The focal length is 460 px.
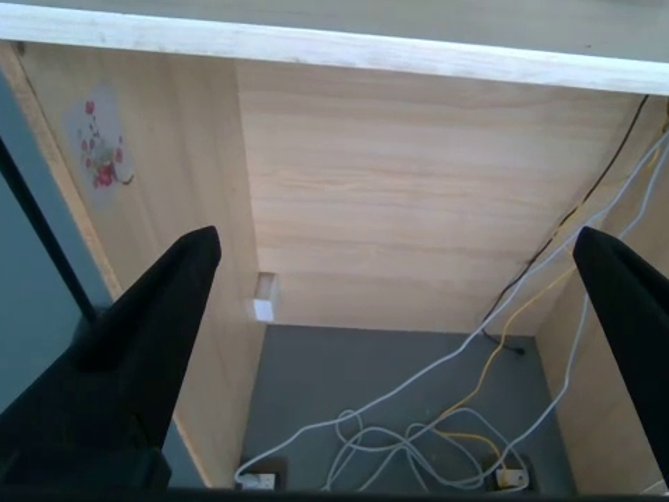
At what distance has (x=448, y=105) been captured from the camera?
2.624ft

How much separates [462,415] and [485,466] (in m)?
0.120

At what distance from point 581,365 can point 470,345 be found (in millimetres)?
284

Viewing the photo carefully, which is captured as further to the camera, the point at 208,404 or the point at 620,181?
the point at 620,181

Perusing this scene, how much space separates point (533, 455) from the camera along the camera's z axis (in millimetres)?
1060

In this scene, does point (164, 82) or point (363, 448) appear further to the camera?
point (363, 448)

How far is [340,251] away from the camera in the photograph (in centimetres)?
105.6

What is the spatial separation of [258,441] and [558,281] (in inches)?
30.99

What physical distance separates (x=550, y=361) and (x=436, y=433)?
1.145 ft

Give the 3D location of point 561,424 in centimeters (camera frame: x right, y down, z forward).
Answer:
(54.7, 41.7, 109.2)

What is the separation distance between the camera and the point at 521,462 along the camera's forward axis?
1049mm

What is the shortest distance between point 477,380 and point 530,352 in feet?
0.584

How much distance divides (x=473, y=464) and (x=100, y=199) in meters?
0.978

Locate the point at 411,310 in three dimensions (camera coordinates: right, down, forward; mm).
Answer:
(202, 156, 1199)

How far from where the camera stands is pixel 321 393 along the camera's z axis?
114.7 cm

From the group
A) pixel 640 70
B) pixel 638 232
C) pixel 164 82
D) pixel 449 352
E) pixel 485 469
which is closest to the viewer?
pixel 640 70

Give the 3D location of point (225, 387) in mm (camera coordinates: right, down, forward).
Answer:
(-189, 244, 850)

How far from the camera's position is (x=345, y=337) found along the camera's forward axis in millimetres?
1243

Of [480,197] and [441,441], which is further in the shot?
[441,441]

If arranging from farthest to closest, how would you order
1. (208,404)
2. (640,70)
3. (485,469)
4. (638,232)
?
(485,469) > (638,232) > (208,404) > (640,70)

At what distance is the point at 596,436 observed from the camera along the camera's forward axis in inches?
37.82

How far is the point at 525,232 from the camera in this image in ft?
3.266

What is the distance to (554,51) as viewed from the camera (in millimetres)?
236
